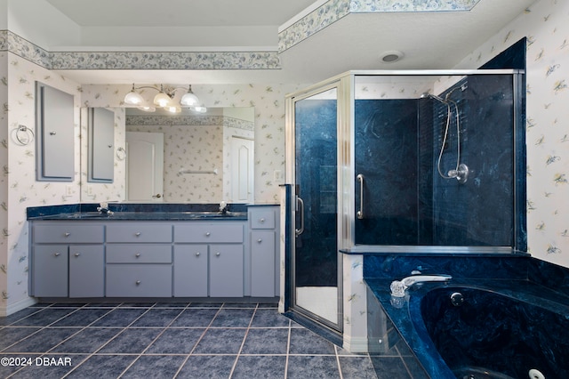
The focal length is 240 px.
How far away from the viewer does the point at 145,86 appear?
2658mm

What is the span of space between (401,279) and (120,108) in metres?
3.19

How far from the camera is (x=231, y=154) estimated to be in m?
2.64

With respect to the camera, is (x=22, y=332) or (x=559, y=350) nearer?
(x=559, y=350)

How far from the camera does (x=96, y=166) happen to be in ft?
8.82

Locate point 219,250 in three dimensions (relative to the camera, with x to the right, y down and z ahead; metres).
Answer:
(-0.62, 0.57, 2.27)

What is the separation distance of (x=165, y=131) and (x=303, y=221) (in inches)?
72.4

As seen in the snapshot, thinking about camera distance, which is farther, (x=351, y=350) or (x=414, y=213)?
(x=414, y=213)

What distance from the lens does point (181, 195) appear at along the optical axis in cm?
269

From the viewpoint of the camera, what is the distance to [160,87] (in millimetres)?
2666

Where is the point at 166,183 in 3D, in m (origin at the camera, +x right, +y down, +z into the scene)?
(-1.31, -0.06, 2.68)

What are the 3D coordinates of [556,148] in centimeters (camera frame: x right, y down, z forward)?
(148, -22, 131)

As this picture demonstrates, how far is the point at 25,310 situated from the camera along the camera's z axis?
7.00 feet

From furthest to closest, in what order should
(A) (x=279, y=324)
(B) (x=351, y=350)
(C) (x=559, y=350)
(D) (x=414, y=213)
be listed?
(D) (x=414, y=213)
(A) (x=279, y=324)
(B) (x=351, y=350)
(C) (x=559, y=350)

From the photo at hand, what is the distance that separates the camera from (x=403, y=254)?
1558mm

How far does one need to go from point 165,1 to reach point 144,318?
2.74m

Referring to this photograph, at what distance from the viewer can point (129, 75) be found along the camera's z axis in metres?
2.41

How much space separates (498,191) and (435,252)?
0.62m

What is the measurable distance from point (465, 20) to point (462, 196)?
1.22m

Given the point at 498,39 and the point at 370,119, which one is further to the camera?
the point at 370,119

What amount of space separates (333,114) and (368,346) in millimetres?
1635

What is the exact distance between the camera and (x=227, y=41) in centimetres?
248

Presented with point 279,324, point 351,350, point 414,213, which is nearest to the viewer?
point 351,350
